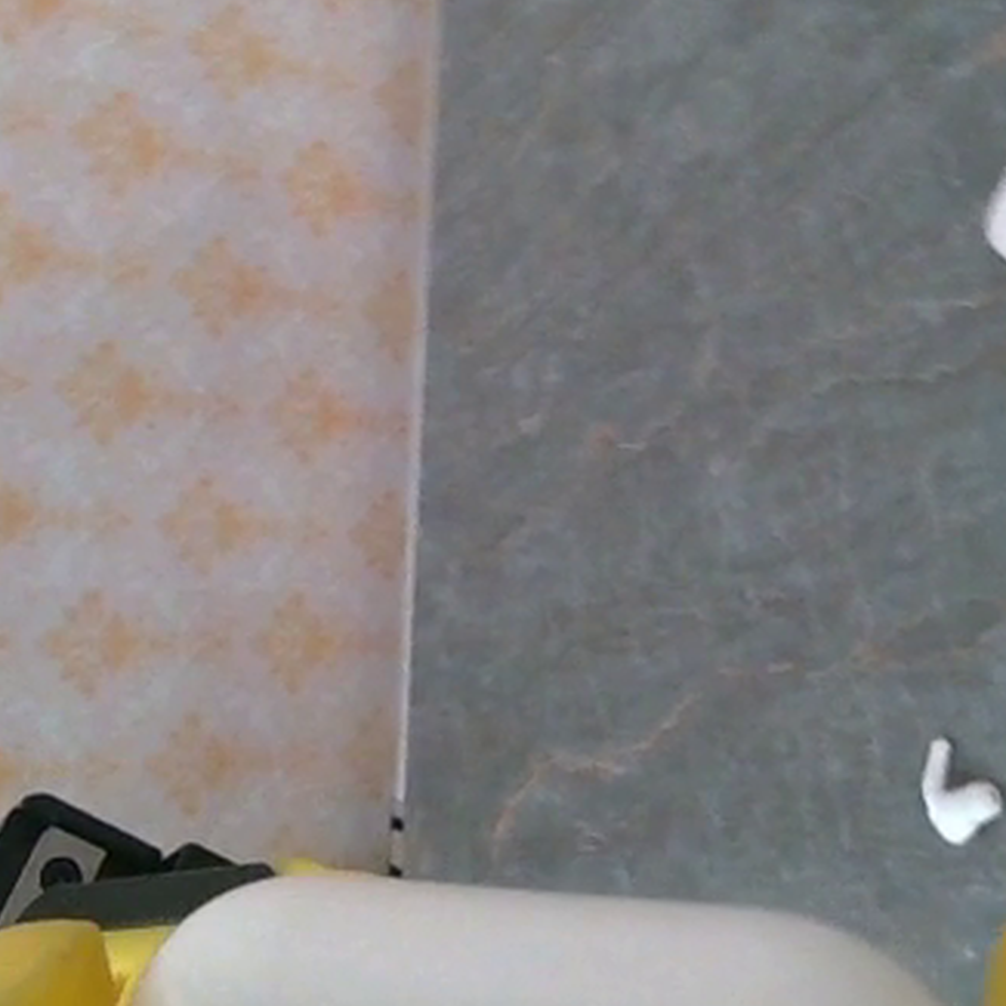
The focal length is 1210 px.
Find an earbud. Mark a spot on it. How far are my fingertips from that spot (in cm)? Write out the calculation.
Where the fingertips would meet: pixel (551, 980), depth ≈ 9.3 cm
Earbud: pixel (958, 810), depth ≈ 38.0 cm
Forward = object depth - fingertip depth = 38.0 - 9.3 = 28.7 cm
Right of the fingertips ≈ 13.0 cm
Down from the fingertips ≈ 5.4 cm
Straight-line distance = √(forward² + right² + down²) = √(28.7² + 13.0² + 5.4²) = 32.0 cm
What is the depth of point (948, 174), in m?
0.405
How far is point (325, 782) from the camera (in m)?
0.768
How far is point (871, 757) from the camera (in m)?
0.422
